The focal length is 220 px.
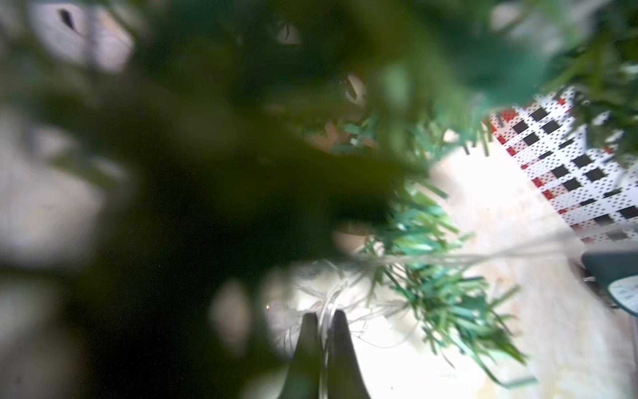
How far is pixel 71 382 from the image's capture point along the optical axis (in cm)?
8.5

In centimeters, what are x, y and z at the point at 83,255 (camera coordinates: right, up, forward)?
(-10.8, -2.5, 10.1)

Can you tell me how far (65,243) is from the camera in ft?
0.34

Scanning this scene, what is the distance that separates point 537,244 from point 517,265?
0.286 feet

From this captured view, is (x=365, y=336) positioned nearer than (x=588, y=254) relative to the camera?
Yes

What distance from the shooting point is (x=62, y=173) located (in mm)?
111

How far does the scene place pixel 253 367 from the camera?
10.7cm

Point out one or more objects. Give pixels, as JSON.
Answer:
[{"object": "thin silver string light", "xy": [449, 256]}]

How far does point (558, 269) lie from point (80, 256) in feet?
1.63

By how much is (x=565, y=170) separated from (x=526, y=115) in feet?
0.41

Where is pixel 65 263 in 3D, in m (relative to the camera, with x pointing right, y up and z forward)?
(-0.114, -0.027, 0.099)

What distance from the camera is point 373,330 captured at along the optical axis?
153 mm

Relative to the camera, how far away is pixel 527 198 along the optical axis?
0.38m

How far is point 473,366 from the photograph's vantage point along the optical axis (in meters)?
0.18

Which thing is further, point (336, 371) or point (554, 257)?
point (554, 257)

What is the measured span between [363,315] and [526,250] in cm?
28.7

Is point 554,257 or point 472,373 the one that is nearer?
point 472,373

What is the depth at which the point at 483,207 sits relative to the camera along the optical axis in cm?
29.8
